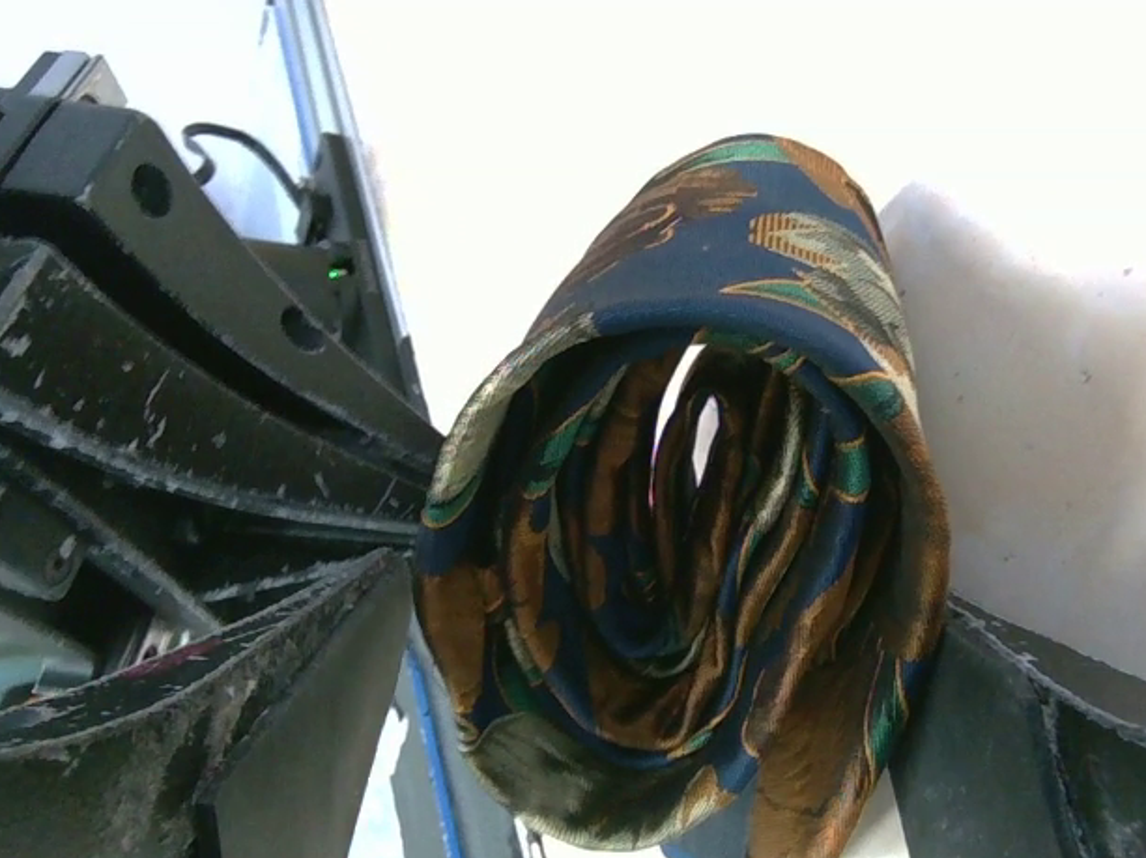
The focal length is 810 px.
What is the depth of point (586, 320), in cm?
9.4
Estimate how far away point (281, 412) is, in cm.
14.2
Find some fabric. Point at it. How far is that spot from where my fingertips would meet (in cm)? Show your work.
Where the fingertips would meet: pixel (631, 565), depth: about 14.9 cm
Fabric: pixel (683, 625), depth: about 14.4 cm
Forward = object depth - fingertip depth = 14.4 - 14.9 = -0.5 cm
Right of the fingertips: about 0.9 cm
Down from the fingertips: about 1.0 cm
Total distance = sqrt(forward^2 + right^2 + down^2) = sqrt((-0.5)^2 + 0.9^2 + 1.0^2) = 1.4 cm
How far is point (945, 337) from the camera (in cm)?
13.8
